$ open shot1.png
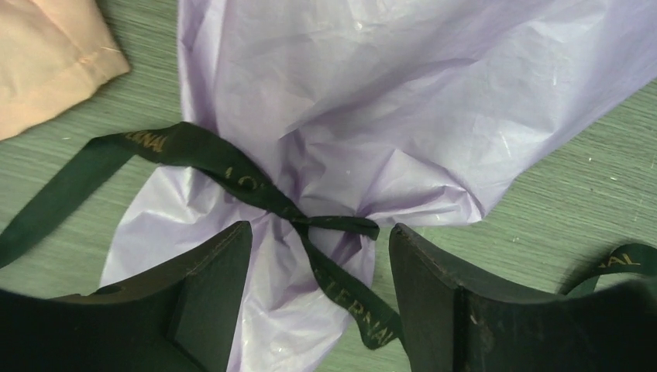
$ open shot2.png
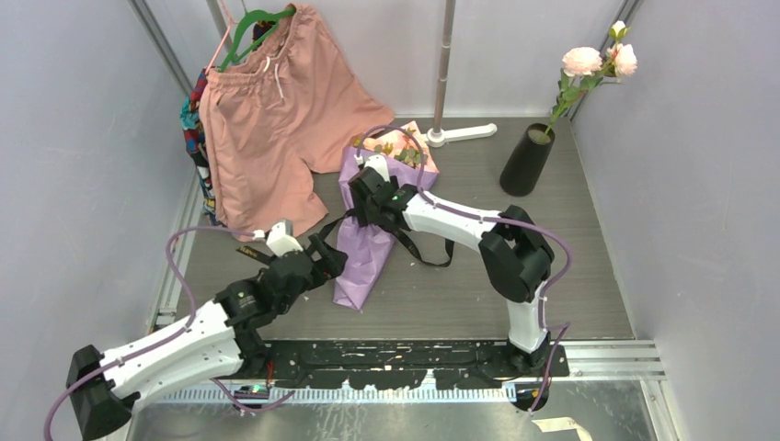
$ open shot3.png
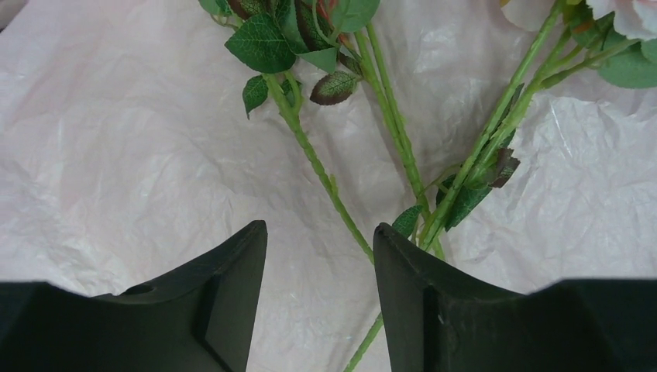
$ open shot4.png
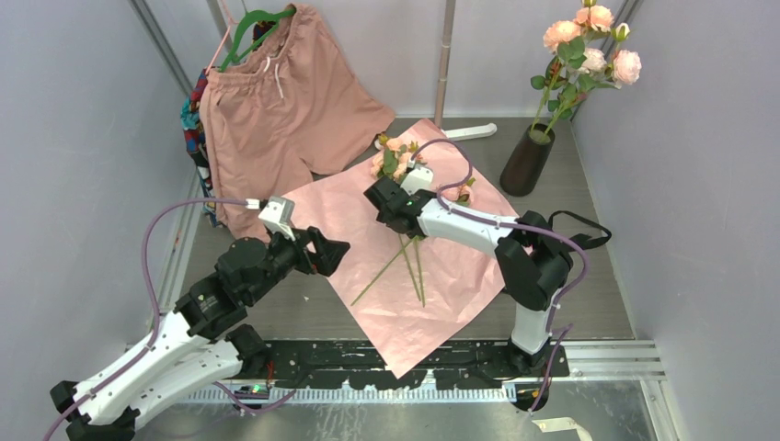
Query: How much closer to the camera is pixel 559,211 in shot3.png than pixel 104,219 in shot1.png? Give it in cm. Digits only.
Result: 3.4
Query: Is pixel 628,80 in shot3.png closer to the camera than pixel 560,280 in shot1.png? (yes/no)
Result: yes
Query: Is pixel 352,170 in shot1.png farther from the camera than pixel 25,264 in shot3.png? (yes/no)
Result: no
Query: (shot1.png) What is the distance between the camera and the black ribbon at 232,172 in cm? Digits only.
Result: 16.3
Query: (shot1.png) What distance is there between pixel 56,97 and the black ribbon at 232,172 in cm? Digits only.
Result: 12.6
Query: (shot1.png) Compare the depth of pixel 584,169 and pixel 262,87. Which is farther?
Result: pixel 584,169
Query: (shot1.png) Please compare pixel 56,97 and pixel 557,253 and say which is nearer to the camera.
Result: pixel 56,97
